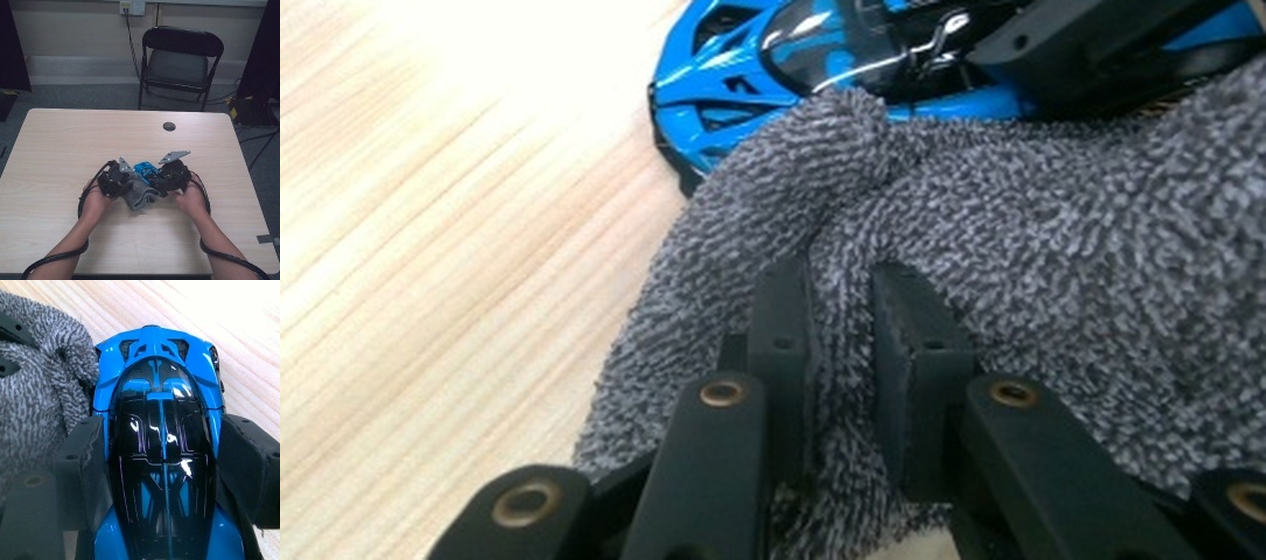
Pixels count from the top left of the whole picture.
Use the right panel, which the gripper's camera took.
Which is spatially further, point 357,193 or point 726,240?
point 357,193

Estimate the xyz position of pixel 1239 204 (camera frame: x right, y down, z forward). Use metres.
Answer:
(0.057, -0.009, 0.067)

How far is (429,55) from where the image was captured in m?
0.180

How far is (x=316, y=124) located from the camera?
174 mm

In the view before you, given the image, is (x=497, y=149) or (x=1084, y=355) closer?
(x=1084, y=355)

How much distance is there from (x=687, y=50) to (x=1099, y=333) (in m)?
0.117

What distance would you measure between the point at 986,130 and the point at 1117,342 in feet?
0.194

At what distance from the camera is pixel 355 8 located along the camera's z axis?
19.1cm

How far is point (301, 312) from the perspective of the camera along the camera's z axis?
0.150 m

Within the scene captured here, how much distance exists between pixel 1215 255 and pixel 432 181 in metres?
0.181

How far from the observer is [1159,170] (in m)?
0.074

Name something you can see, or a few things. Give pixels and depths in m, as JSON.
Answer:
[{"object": "grey terry cloth", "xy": [1061, 258], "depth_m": 0.077}]

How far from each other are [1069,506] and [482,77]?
190 mm

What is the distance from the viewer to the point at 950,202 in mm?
87

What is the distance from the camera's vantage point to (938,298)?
0.256 ft

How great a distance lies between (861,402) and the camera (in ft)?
0.264

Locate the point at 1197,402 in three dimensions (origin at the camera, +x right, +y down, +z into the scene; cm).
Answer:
(5.6, 1.6, 7.2)

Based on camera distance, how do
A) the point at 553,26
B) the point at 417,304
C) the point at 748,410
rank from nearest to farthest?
1. the point at 748,410
2. the point at 417,304
3. the point at 553,26
